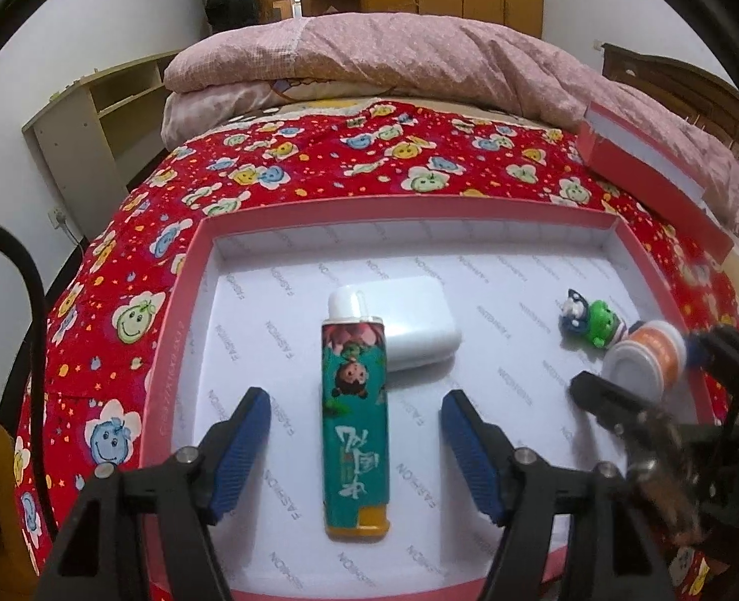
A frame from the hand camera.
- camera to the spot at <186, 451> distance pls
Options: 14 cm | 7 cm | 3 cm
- 7 cm
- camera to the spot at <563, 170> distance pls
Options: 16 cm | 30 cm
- 30 cm
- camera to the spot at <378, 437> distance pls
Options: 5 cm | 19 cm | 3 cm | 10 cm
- 10 cm
